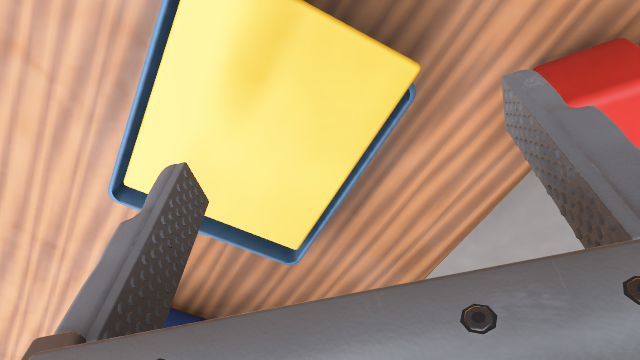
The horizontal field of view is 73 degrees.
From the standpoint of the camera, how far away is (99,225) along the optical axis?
308mm

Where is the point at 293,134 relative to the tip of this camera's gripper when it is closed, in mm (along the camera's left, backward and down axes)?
(20, -60, -10)

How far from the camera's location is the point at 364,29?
22.5cm

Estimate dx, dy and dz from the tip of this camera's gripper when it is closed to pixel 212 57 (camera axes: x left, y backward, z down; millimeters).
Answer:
(54, -38, -42)

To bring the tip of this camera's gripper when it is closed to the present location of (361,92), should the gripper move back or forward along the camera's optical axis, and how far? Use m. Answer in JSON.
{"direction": "forward", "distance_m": 0.046}

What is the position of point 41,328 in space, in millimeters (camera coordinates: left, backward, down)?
(243, -380, 130)

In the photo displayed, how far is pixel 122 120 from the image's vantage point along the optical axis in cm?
25.8

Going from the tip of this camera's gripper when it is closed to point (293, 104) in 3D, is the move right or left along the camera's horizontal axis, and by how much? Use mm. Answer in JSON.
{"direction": "left", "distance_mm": 19}

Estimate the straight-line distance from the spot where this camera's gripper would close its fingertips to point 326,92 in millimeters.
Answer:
54

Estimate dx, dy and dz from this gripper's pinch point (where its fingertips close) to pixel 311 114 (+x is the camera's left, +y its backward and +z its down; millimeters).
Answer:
(11, -53, -19)

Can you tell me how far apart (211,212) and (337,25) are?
0.124m

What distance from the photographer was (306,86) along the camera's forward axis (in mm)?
199

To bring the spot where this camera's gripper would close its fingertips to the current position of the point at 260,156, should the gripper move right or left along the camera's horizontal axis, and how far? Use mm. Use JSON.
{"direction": "left", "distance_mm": 37}

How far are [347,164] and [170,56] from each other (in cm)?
9.8

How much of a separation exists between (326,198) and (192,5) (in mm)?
115

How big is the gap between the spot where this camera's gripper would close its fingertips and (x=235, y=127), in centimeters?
7.6

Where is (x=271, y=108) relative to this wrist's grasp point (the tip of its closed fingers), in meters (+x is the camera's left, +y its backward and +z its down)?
(0.030, -0.052, -0.021)

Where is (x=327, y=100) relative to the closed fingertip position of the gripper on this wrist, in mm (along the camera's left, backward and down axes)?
(4, -49, -25)

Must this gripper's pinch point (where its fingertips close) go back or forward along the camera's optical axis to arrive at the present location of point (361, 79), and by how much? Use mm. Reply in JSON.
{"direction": "forward", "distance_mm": 42}

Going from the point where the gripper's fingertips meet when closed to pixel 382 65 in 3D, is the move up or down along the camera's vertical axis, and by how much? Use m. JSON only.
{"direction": "up", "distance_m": 0.038}
